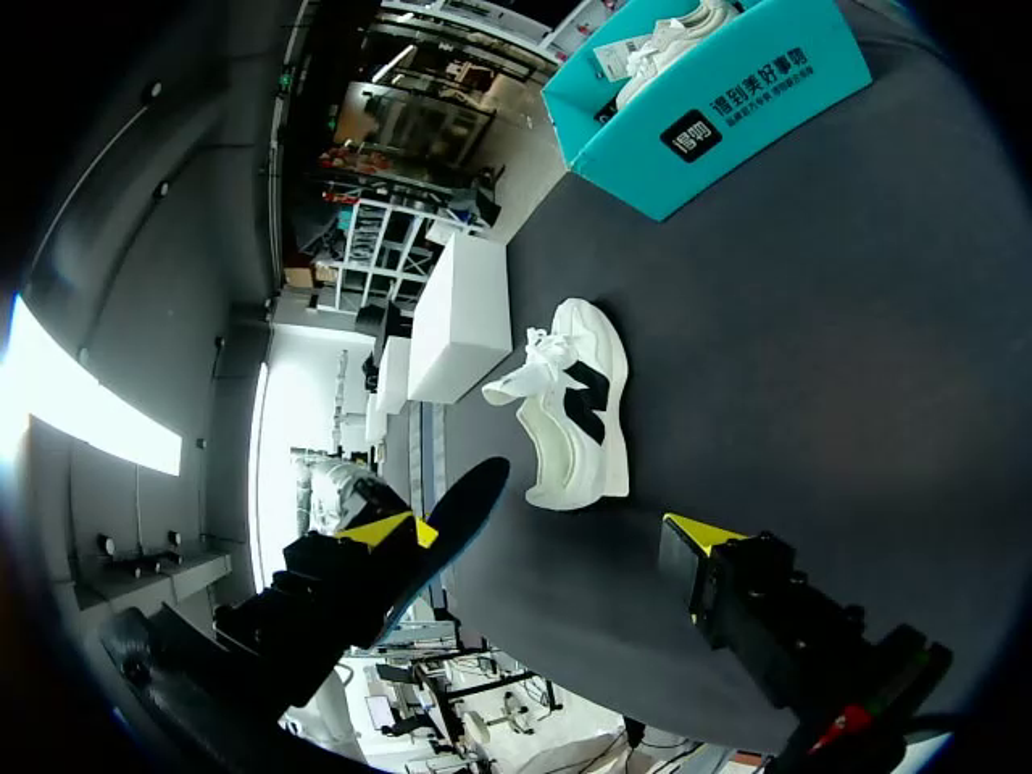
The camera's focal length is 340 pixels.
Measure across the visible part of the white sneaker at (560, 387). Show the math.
Real size ~ 24.0 cm
Edge pixels: (536, 329), (605, 495)
Size in the image = sqrt((605 - 536)**2 + (495 - 329)**2) = 180 px
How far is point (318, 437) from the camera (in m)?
3.94
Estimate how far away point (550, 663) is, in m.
0.48
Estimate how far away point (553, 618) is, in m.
0.49
